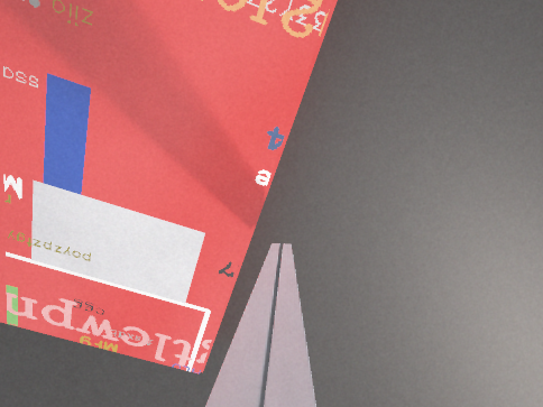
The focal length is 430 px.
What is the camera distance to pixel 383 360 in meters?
0.189

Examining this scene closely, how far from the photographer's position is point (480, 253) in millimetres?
151

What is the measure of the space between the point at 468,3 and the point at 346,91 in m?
0.040

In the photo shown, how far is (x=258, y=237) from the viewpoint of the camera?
0.526 ft

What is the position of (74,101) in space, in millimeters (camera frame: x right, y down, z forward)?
(-53, -28, 121)

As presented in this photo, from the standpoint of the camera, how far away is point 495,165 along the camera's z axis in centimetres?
13.1

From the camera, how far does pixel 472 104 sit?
0.397 feet

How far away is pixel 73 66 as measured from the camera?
0.380ft

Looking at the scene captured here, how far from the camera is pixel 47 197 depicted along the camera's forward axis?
0.464 feet

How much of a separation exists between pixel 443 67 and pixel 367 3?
0.029 meters

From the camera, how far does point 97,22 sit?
0.109m

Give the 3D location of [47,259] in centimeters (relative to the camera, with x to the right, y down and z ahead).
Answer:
(-7.5, 1.9, 15.7)

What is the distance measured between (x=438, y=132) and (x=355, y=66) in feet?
0.111
